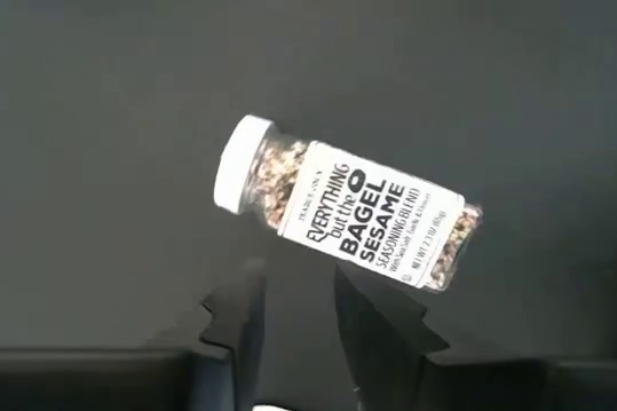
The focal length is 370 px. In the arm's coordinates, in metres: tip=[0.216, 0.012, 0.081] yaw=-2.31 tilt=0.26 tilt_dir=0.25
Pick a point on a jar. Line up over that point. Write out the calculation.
Jar: pixel (348, 206)
Where the gripper would land: (316, 230)
Error right in the picture ≈ 0.012 m
Error up in the picture ≈ 0.010 m
Picture right, in the arm's axes = (cos(yaw), sin(yaw)) = (cos(-2.31), sin(-2.31)) = (-0.674, -0.739)
Picture up, in the arm's axes = (-sin(yaw), cos(yaw)) = (0.739, -0.674)
Move = error right * picture right + error up * picture up = 0.012 * (-0.674, -0.739) + 0.010 * (0.739, -0.674) = (-0.001, -0.016) m
Goal = tip + move = (0.216, 0.012) + (-0.001, -0.016) = (0.215, -0.004) m
Distance to move = sqrt((-0.001)^2 + (-0.016)^2) = 0.016 m
Lined up to begin with (within 0.02 m)? 0.016 < 0.02, so yes
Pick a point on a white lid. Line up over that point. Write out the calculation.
White lid: pixel (240, 148)
Where the gripper would land: (316, 230)
Error right in the picture ≈ -0.032 m
Error up in the picture ≈ 0.033 m
Picture right, in the arm's axes = (cos(yaw), sin(yaw)) = (cos(-2.31), sin(-2.31)) = (-0.674, -0.739)
Picture up, in the arm's axes = (-sin(yaw), cos(yaw)) = (0.739, -0.674)
Move = error right * picture right + error up * picture up = -0.032 * (-0.674, -0.739) + 0.033 * (0.739, -0.674) = (0.046, 0.001) m
Goal = tip + move = (0.216, 0.012) + (0.046, 0.001) = (0.262, 0.013) m
Distance to move = sqrt(0.046^2 + 0.001^2) = 0.046 m
Lined up to begin with (within 0.02 m)? 0.046 >= 0.02, so no
